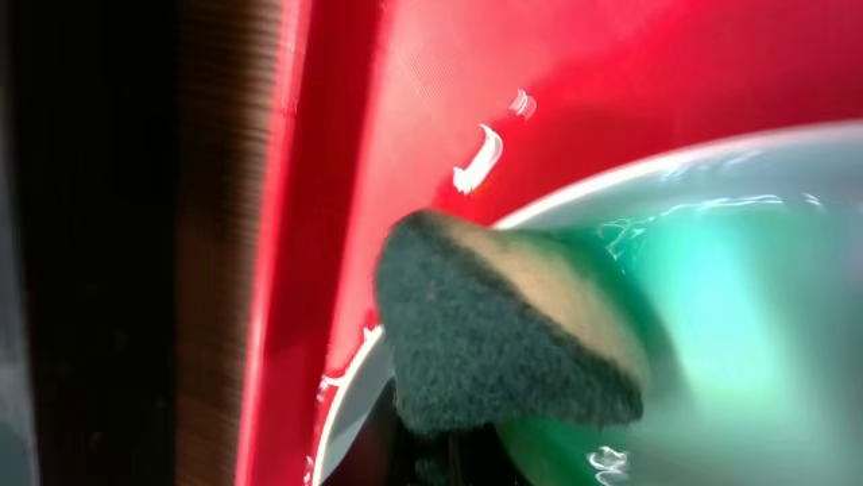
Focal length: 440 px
The camera sees the sponge at a depth of 2.6 inches.
Based on the photo, the length of the sponge is estimated at 1.7 inches.
Edge to edge, the sponge spans 1.2 inches.
